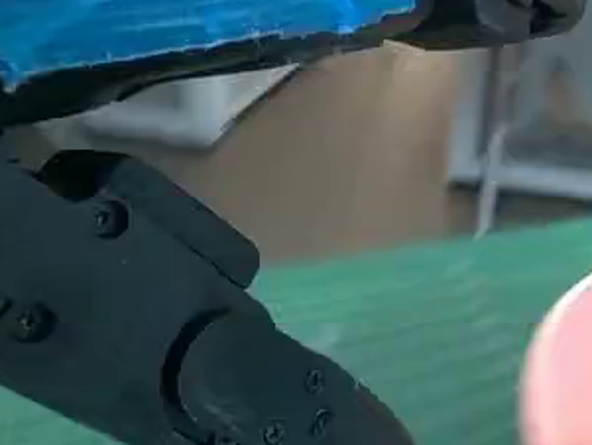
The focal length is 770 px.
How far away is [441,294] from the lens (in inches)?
17.06

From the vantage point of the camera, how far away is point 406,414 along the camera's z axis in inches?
14.49

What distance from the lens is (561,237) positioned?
1.554ft

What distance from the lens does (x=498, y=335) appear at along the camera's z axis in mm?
406

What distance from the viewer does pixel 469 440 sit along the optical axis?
13.91 inches

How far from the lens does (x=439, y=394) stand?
37.5 centimetres

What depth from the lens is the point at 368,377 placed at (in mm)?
387

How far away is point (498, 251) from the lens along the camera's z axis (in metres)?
0.464

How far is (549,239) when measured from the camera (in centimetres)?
47.4
